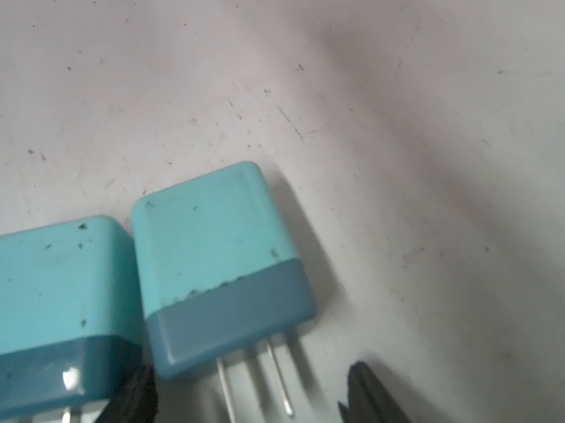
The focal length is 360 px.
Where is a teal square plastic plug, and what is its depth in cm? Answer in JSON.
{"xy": [216, 261], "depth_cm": 9.2}
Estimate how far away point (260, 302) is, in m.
0.085
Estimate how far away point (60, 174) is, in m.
0.140
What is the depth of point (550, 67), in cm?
14.3
